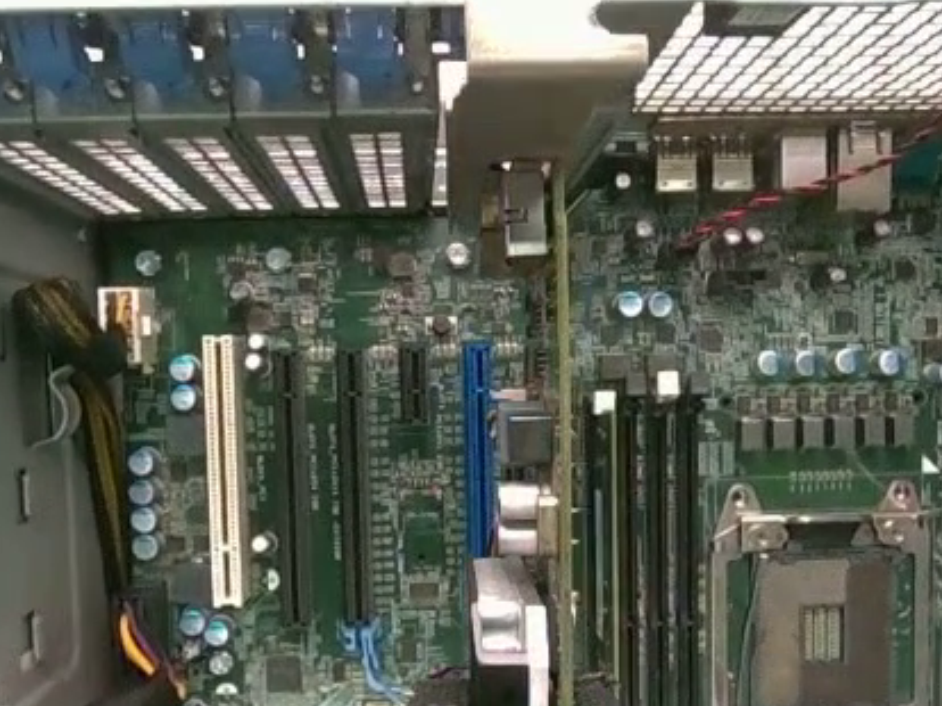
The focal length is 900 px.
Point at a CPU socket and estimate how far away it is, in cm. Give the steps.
Pixel: (827, 643)
Edges: (713, 622), (929, 622)
Size in pixels = 929 − 713 = 216 px
True size ≈ 7.5 cm
Distance from the camera = focal length × true size ÷ size in pixels = 900 × 7.5 ÷ 216 = 31.2 cm
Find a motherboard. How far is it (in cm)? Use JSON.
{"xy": [399, 315], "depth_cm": 29.3}
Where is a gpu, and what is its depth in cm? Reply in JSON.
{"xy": [510, 666], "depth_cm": 12.9}
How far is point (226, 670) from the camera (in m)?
0.294
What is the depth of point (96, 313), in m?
0.284
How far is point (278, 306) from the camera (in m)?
0.291
